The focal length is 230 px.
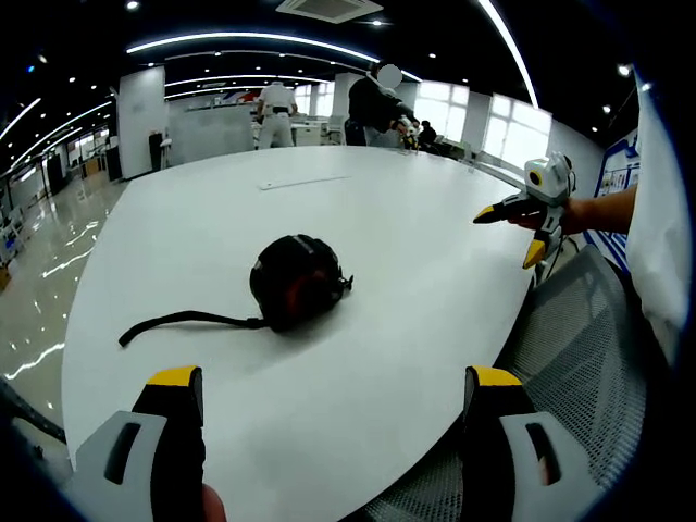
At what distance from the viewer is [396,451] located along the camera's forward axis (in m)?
0.134

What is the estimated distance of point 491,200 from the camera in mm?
789

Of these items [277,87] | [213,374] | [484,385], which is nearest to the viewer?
[484,385]

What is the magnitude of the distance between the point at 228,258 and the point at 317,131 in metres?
3.696

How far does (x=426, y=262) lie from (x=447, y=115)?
615.2 cm

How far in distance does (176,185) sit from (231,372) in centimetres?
67.5

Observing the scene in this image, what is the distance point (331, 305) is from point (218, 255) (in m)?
0.192

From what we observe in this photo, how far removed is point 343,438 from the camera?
0.141 metres

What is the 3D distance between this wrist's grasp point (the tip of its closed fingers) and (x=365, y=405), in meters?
0.080

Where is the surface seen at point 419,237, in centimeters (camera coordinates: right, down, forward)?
(14.2, -5.2, 41.4)

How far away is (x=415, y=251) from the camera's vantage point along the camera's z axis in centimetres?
37.2

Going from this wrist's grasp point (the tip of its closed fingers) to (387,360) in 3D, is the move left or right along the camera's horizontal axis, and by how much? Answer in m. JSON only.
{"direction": "right", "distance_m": 0.039}

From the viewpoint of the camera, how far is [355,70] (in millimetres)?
4415

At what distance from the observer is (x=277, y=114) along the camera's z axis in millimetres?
2123

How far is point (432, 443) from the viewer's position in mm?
138

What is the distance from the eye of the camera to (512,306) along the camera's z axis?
0.930 ft

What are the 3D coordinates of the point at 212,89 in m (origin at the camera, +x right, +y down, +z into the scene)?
(-3.612, -4.856, 4.157)

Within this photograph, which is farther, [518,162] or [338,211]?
[518,162]

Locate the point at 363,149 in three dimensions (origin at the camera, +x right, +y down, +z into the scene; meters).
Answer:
(0.125, -0.709, 1.277)

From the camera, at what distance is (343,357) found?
20.4 cm

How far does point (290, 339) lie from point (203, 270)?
0.549 feet

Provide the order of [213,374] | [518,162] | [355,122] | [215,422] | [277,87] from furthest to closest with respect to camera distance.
[518,162], [277,87], [355,122], [213,374], [215,422]

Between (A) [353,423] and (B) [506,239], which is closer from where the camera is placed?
(A) [353,423]

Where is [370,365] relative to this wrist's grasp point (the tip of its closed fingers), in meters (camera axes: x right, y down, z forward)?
(0.022, 0.035, 0.084)

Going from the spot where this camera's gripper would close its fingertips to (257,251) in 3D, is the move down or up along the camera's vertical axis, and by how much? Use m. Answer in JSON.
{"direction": "up", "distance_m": 0.079}

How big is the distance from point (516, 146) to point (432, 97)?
8.320 ft

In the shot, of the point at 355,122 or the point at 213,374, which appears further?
the point at 355,122
